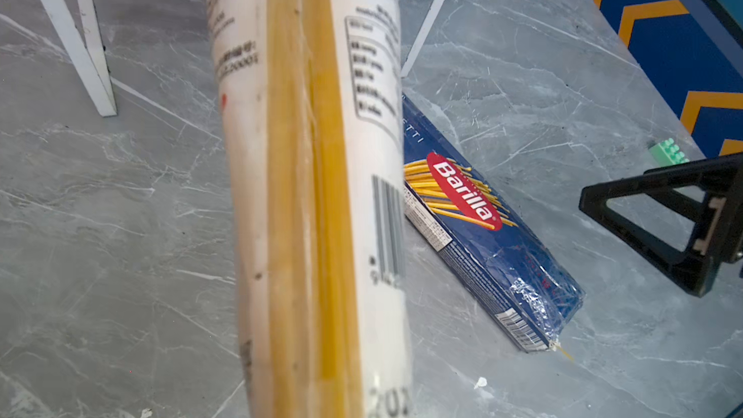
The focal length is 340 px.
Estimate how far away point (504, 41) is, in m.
0.443
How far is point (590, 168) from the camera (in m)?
0.399
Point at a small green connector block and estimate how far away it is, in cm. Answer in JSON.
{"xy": [667, 153], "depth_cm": 42.5}
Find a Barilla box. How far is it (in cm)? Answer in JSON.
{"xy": [461, 215], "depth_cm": 28.1}
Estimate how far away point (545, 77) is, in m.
0.437
